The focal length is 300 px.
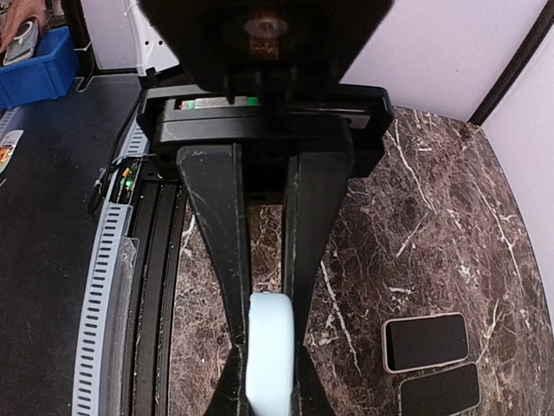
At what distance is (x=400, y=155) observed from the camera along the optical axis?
534 millimetres

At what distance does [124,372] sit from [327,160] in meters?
0.353

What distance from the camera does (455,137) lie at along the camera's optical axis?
0.598m

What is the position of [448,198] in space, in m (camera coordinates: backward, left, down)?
(-0.498, -0.344, -0.020)

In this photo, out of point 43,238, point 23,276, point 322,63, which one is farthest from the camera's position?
point 43,238

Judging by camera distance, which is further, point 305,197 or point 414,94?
point 414,94

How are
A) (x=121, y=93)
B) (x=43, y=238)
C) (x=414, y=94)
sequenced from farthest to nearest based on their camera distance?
(x=414, y=94)
(x=121, y=93)
(x=43, y=238)

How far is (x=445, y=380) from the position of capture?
323 millimetres

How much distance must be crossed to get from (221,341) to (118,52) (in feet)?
2.004

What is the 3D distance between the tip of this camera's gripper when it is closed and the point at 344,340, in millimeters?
302

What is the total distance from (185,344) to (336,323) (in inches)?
7.65

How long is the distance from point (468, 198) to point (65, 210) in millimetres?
729

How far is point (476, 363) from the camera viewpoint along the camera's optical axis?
344mm

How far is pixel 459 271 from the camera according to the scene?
1.387ft

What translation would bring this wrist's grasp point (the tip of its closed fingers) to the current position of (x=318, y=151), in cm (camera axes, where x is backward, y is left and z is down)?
(-0.3, -1.6, -7.1)

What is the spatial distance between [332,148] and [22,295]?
0.456m

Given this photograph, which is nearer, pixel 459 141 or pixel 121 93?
pixel 121 93

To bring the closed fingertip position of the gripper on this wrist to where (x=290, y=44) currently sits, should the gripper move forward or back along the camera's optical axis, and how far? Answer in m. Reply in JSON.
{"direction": "back", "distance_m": 0.041}

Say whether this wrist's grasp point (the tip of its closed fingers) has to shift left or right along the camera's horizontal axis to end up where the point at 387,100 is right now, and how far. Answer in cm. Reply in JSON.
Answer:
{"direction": "right", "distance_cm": 4.7}

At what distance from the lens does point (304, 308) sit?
9.7 centimetres

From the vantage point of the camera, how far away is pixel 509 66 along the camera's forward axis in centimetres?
51.8

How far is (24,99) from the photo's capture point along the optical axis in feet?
1.549

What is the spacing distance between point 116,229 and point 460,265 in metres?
0.551

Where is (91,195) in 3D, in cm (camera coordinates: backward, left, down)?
(-40.4, 27.6, -2.0)

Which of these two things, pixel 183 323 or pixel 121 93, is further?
pixel 121 93

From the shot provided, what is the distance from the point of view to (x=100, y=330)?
0.314 metres

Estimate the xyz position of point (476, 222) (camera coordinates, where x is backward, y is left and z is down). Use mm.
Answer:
(-480, -403, 26)
